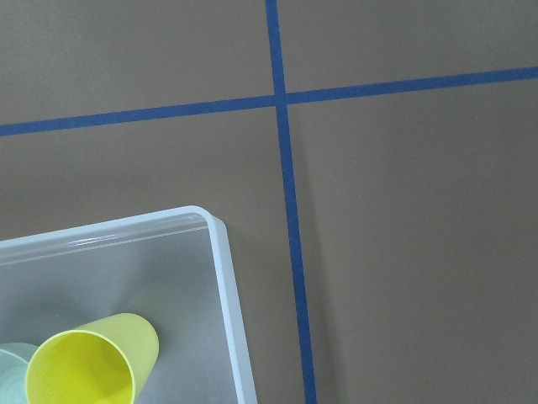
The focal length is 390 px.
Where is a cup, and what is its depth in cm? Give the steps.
Location: (88, 363)
Endpoints: (30, 358), (156, 358)
Size in pixels = 156 - 30 = 126 px
True size: about 9.3 cm
Distance = focal length * true size / size in pixels = 390 * 9.3 / 126 = 28.8 cm
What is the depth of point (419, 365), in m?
0.334
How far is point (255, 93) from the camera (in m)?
0.339
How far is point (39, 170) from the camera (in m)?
0.342
